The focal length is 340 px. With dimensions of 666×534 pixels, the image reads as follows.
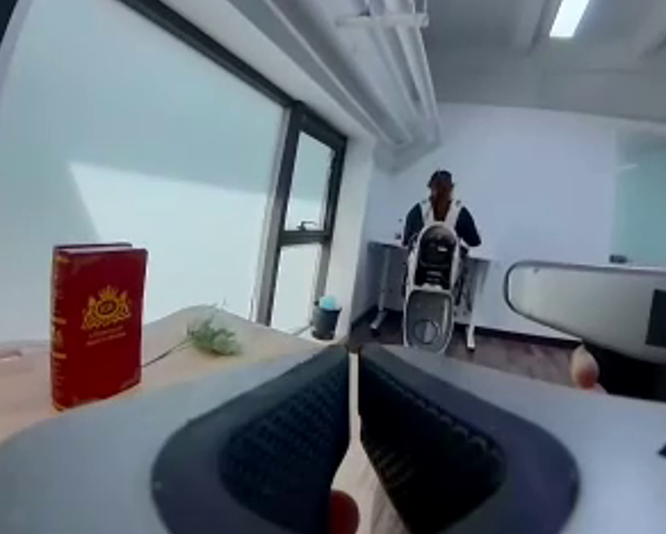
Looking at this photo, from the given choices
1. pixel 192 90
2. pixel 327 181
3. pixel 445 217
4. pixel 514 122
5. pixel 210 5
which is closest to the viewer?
pixel 210 5

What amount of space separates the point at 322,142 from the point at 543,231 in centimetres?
248.2

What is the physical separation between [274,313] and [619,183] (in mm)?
3656

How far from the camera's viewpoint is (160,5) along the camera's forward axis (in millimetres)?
947

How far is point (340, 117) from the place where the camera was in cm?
228.8

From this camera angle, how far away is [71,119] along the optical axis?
2.938 feet

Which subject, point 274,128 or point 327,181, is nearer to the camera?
point 274,128

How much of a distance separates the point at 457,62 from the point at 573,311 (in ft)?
14.010

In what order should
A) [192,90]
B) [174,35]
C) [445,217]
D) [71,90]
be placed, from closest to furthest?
[71,90] < [174,35] < [192,90] < [445,217]

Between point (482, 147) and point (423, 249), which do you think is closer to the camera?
point (423, 249)

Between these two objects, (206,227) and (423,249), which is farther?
(423,249)

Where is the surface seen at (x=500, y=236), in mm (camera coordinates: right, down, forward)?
(1756, -269, 3392)

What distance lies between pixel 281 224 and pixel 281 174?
0.325m

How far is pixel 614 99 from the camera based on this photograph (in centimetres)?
285.6

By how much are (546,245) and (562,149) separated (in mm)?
1059

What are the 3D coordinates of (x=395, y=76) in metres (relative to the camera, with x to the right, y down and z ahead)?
(0.394, -1.175, 1.888)

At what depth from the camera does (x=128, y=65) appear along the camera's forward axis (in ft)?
3.286

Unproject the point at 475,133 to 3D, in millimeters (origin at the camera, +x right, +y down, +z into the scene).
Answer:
(1578, -1414, 3375)

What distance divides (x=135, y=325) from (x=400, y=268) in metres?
3.352

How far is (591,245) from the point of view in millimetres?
3097

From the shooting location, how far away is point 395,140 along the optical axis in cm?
342.9

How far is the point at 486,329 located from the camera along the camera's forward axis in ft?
11.546

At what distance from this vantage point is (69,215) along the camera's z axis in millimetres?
1004
